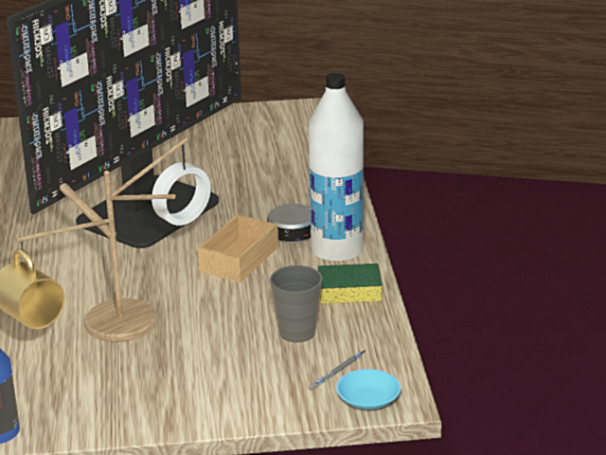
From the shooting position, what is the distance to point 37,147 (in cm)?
234.7

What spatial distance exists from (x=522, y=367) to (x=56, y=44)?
188.6 cm

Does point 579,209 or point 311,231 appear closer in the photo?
point 311,231

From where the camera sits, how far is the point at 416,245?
437.6cm

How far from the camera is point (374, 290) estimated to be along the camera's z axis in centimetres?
234.8

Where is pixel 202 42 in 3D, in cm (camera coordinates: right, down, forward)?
(-17.7, -32.4, 261.8)

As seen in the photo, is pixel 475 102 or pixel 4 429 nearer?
pixel 4 429

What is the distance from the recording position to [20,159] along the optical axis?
282.8 cm

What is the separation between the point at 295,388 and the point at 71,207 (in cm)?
69.4

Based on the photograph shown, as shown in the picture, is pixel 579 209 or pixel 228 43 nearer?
pixel 228 43

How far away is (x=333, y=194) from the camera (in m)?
2.414

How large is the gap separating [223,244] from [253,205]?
0.172 m

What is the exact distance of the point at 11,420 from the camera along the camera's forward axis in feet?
6.739

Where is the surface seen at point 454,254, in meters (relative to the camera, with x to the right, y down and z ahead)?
(0.437, 0.078, 4.328)

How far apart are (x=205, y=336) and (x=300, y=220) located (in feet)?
1.091

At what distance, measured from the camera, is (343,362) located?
219.9 centimetres

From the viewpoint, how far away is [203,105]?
2670 mm
